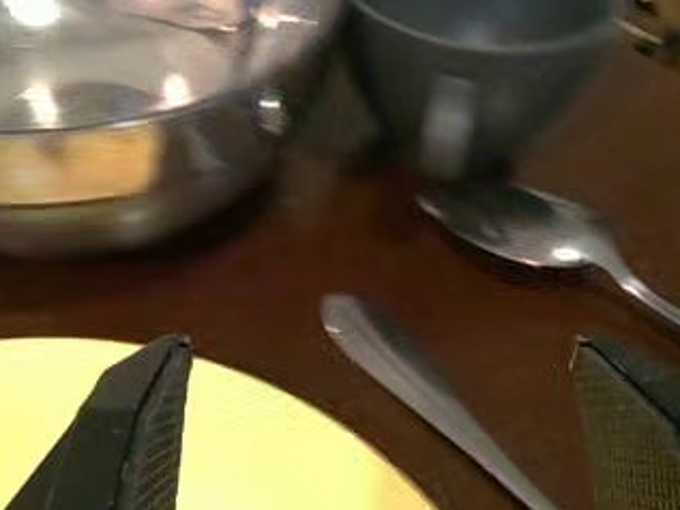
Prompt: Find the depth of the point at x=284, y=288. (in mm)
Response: I'd estimate 248 mm.

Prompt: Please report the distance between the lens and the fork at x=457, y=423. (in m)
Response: Roughly 0.216 m from the viewpoint.

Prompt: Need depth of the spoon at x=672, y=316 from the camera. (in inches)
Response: Roughly 9.7 in from the viewpoint.

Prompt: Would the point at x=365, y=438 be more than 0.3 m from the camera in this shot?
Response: No

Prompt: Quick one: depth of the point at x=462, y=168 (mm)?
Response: Close to 264 mm.

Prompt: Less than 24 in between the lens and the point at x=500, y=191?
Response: Yes

